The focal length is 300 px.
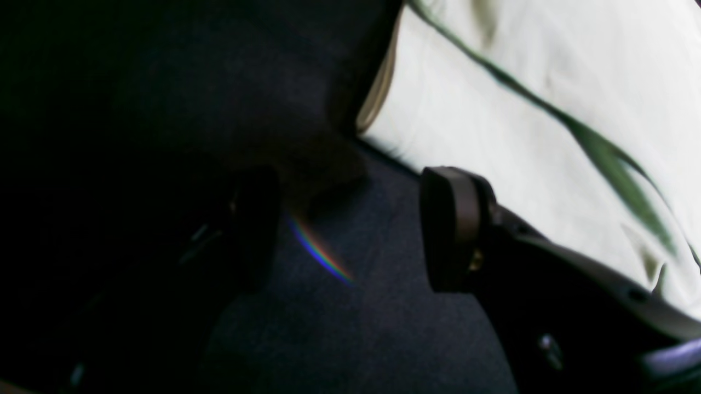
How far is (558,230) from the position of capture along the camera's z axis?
0.151 meters

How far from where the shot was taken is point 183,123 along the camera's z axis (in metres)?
0.106

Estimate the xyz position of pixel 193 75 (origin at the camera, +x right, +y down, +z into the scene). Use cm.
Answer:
(-5.9, -4.5, 10.7)

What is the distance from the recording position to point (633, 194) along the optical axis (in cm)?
18.5

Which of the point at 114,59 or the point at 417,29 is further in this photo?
the point at 417,29

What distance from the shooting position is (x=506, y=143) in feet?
0.466

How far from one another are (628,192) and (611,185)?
0.015 m

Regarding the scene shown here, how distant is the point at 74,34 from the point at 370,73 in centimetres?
10.5

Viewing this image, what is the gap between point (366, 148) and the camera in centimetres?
12.9

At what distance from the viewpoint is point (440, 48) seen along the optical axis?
14.3cm

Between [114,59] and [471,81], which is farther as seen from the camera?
[471,81]

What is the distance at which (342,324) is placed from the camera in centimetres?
12.5

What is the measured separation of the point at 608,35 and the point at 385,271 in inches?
8.82

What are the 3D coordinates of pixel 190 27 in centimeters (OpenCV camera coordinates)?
(-6.0, -6.3, 10.7)

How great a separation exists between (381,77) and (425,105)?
0.079ft

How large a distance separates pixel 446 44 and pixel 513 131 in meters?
0.054

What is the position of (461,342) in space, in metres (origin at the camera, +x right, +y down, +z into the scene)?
(0.052, 0.070, 0.146)

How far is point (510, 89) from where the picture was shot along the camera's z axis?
15.8 centimetres

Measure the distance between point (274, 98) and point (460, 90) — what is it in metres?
0.090

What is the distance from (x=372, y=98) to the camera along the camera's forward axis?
0.420 ft

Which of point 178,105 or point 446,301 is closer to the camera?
point 178,105
